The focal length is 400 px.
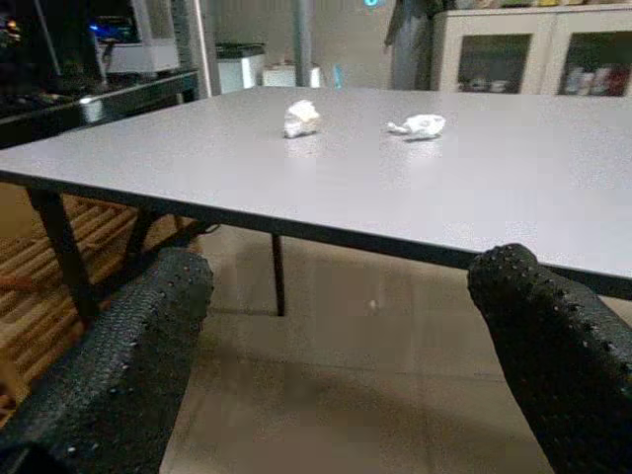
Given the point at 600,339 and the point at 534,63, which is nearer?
the point at 600,339

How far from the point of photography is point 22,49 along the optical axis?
37.40 inches

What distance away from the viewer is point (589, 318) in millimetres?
66

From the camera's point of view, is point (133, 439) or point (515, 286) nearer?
point (133, 439)

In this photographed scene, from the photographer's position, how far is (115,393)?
0.06 metres

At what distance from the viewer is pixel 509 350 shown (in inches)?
3.40

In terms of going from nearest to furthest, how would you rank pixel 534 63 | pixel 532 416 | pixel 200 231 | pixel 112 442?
1. pixel 112 442
2. pixel 532 416
3. pixel 200 231
4. pixel 534 63

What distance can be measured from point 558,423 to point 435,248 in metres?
0.20

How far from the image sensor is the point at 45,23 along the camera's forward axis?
37.16 inches

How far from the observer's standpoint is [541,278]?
79 millimetres

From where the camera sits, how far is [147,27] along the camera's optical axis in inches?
51.40

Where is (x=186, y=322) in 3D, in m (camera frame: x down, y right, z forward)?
(0.019, -0.027, 0.084)

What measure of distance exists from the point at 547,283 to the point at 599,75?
5.675 ft

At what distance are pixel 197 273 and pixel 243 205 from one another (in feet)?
0.80

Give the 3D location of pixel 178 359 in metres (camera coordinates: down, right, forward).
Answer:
(0.026, -0.028, 0.080)

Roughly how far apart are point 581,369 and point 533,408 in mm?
18

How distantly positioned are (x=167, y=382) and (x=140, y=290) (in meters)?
0.02

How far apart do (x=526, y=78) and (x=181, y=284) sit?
162.5cm

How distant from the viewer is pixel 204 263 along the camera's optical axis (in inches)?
3.74

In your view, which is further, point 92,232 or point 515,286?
point 92,232

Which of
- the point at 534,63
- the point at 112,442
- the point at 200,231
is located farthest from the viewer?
the point at 534,63

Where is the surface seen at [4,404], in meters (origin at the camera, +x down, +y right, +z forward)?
(0.284, -0.510, 0.649)

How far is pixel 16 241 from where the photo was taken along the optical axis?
826 millimetres
